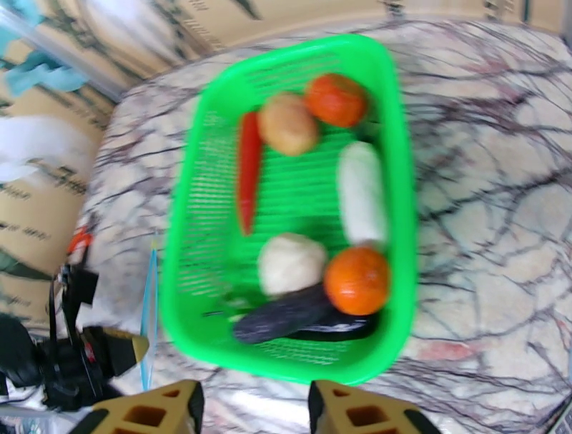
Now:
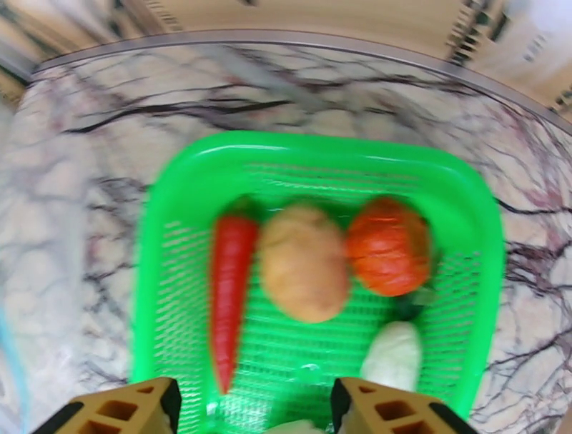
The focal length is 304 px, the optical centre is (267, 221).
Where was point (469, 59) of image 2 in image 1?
[401, 6]
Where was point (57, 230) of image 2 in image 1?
[141, 176]
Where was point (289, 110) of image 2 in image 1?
hidden
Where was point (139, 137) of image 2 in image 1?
hidden
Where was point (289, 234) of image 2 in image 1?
[275, 105]
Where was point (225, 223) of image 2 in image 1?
[247, 122]
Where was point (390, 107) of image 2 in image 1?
hidden
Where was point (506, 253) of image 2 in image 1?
[457, 105]
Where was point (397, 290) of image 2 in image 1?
[344, 114]
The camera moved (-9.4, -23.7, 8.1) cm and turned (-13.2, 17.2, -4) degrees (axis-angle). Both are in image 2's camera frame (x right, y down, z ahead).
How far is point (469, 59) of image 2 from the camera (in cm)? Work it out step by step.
Same point in image 1: (401, 6)
Lens distortion: too large to triangulate
Estimated depth: about 24.6 cm
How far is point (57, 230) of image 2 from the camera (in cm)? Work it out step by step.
Same point in image 1: (141, 176)
Lens distortion: too large to triangulate
Estimated depth: about 33.9 cm
